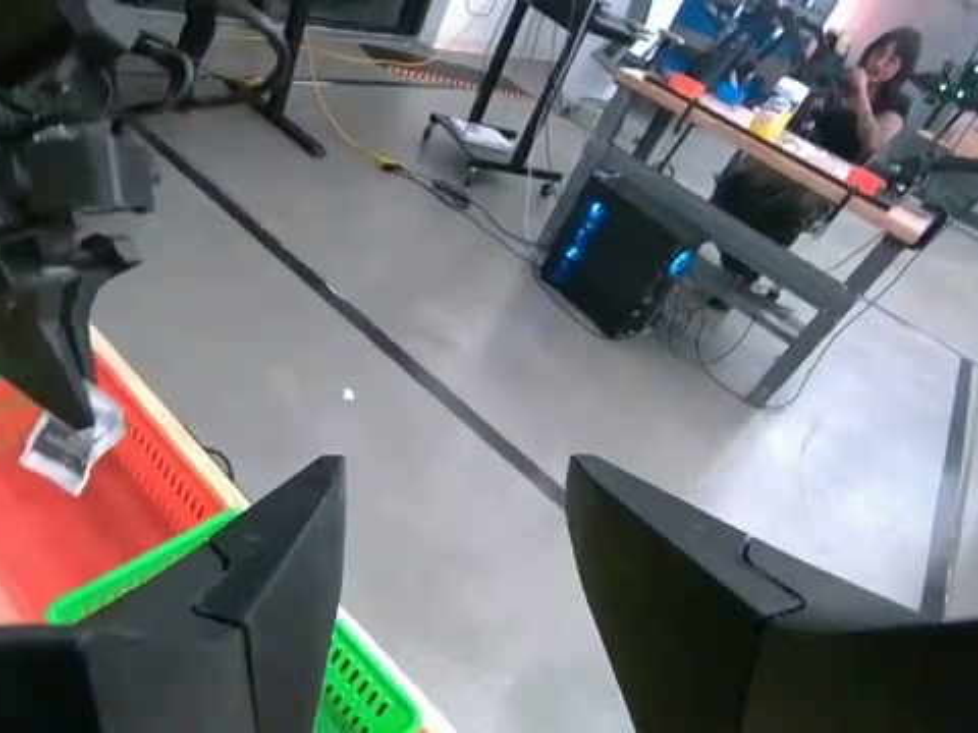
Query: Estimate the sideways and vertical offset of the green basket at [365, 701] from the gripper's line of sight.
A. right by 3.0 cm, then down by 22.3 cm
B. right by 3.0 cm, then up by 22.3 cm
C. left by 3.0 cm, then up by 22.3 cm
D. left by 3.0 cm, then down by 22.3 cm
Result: D. left by 3.0 cm, then down by 22.3 cm
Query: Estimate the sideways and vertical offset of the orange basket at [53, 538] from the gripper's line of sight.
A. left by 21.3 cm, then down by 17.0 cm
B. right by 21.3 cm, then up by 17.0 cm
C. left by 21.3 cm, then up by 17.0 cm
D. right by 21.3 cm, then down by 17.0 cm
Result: A. left by 21.3 cm, then down by 17.0 cm
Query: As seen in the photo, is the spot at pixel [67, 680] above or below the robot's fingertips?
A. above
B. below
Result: B. below
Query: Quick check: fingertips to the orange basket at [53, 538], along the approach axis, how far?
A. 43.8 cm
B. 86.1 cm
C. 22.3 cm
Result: C. 22.3 cm
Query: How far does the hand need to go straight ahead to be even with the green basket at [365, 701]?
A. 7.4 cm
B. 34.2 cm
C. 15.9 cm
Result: C. 15.9 cm
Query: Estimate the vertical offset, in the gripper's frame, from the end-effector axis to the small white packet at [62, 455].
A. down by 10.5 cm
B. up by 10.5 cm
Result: A. down by 10.5 cm
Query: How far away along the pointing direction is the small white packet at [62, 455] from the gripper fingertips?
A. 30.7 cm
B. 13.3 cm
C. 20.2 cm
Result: C. 20.2 cm
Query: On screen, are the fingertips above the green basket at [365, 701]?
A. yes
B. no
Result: A. yes
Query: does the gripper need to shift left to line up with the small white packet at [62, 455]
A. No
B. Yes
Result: B. Yes
